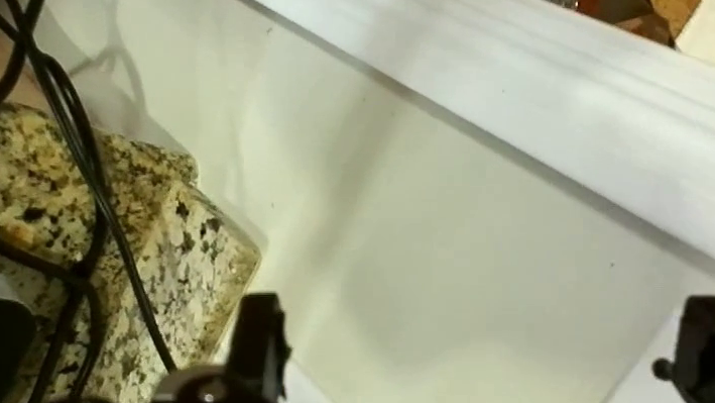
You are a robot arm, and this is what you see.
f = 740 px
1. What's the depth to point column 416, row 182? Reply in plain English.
Measured from the camera, point column 416, row 182 is 41.9 centimeters away.
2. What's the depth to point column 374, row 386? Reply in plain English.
The distance from the camera to point column 374, row 386 is 40.9 centimeters.
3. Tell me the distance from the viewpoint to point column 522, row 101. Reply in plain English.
From the viewpoint of this photo, point column 522, row 101 is 37.3 centimeters away.
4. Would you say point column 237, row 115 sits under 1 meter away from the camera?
yes
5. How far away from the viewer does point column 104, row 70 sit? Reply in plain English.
The camera is separated from point column 104, row 70 by 69.7 centimeters.
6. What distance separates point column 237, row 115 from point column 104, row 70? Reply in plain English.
Measured point to point, point column 237, row 115 and point column 104, row 70 are 22.0 centimeters apart.
